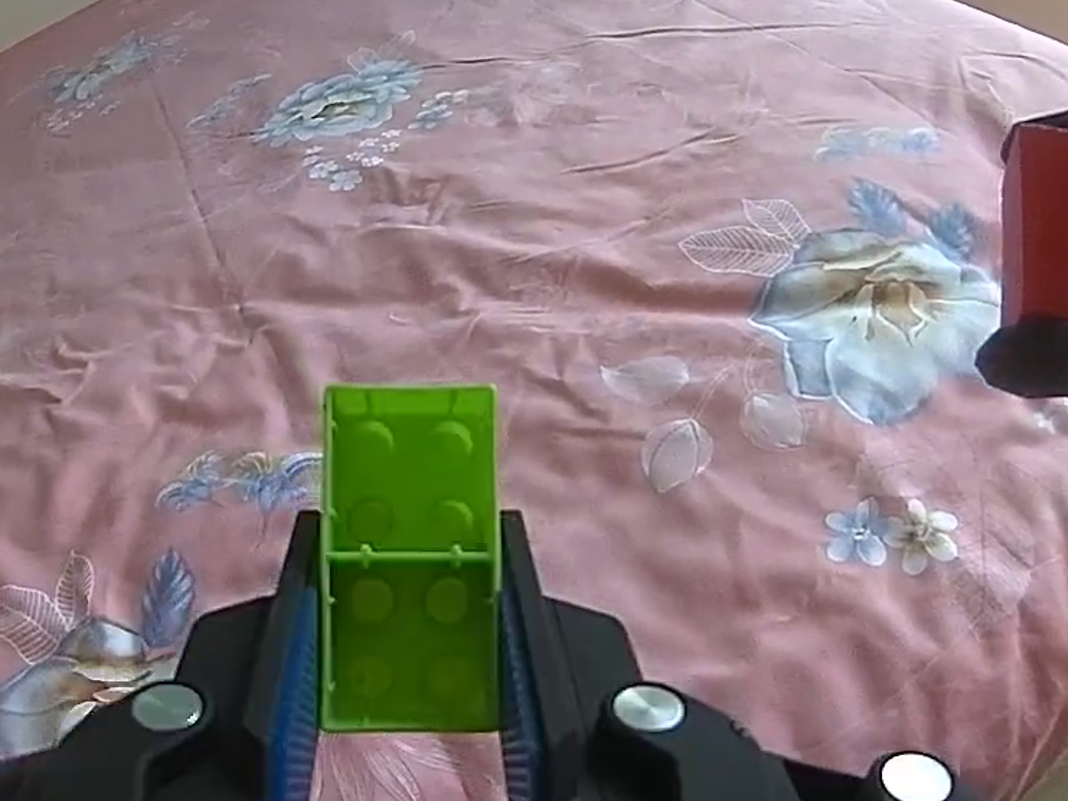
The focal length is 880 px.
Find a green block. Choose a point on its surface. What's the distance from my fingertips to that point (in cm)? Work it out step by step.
Where the fingertips would meet: pixel (414, 554), depth ≈ 13.1 cm
Green block: pixel (410, 515), depth ≈ 10.7 cm
Forward = object depth - fingertip depth = 10.7 - 13.1 = -2.4 cm
Right of the fingertips ≈ -0.1 cm
Down from the fingertips ≈ -1.1 cm
Total distance = √(forward² + right² + down²) = √((-2.4)² + (-0.1)² + (-1.1)²) = 2.6 cm
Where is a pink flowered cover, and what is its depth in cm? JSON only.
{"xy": [675, 183], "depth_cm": 75.9}
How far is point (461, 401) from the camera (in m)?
0.11
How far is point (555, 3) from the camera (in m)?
1.15
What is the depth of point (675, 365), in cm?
60.2
